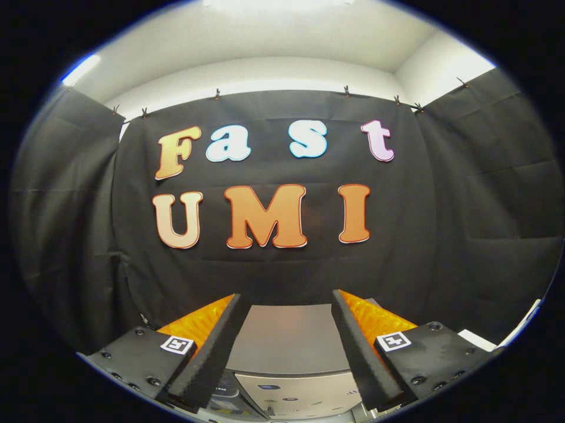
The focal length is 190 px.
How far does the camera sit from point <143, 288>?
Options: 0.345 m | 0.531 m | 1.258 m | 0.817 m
0.817 m
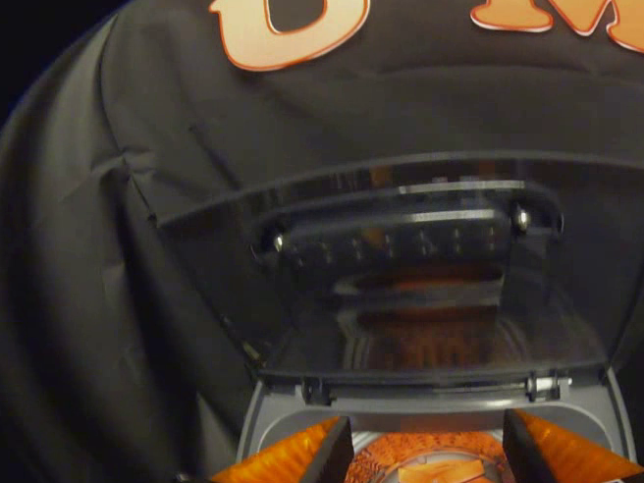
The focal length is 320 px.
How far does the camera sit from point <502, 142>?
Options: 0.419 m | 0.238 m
0.419 m
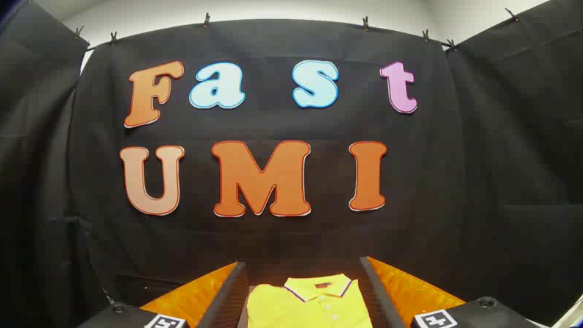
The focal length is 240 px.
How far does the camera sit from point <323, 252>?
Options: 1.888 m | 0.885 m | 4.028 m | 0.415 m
0.885 m
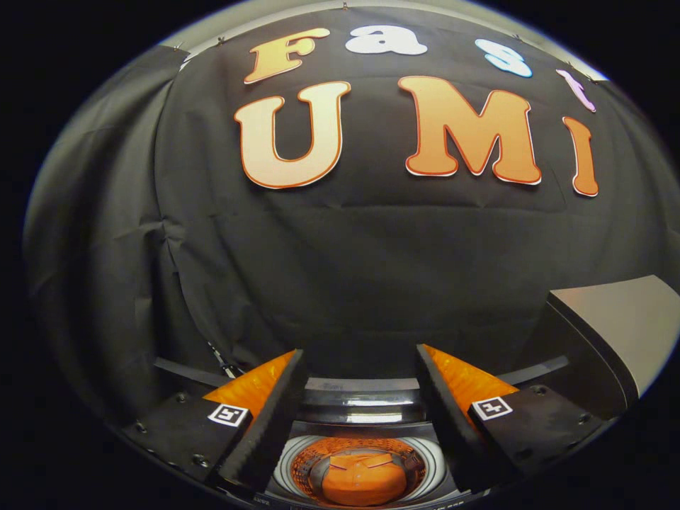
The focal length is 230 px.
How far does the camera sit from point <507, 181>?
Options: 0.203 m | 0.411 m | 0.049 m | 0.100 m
0.411 m
